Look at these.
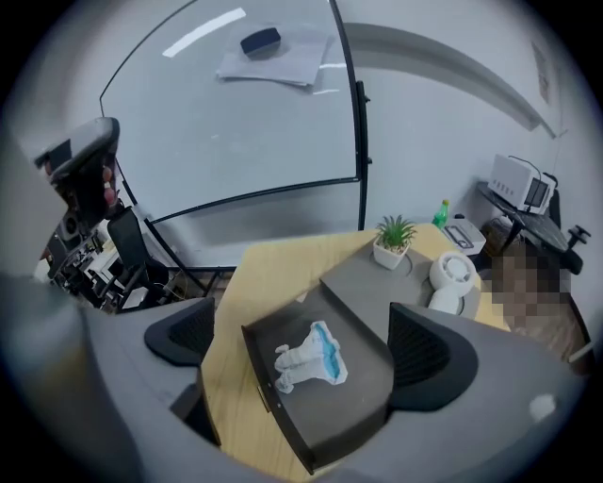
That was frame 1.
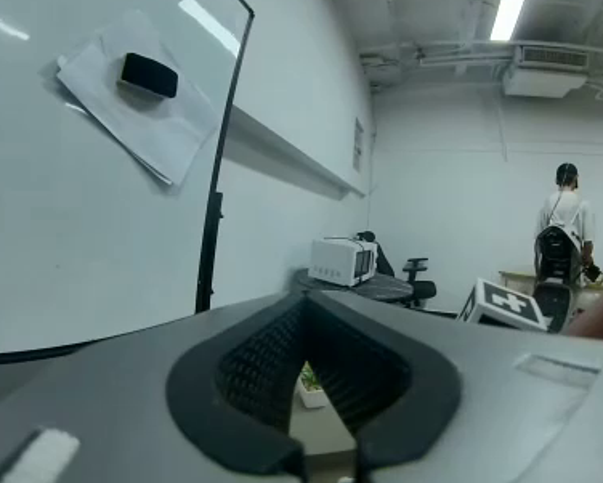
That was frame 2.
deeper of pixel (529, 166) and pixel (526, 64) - Pixel (529, 166).
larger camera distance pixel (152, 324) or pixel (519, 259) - Pixel (519, 259).
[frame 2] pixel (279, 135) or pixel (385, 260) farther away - Pixel (385, 260).
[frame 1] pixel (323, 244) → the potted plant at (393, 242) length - 20.2 centimeters.
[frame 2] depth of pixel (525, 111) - 210.7 centimeters.
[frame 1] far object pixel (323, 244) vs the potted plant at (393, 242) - Pixel (323, 244).
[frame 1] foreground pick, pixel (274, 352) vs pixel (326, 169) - Pixel (274, 352).
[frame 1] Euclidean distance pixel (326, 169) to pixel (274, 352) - 51.1 centimeters.
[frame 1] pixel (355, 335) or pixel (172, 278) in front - Pixel (355, 335).
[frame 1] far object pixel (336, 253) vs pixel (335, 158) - Pixel (335, 158).
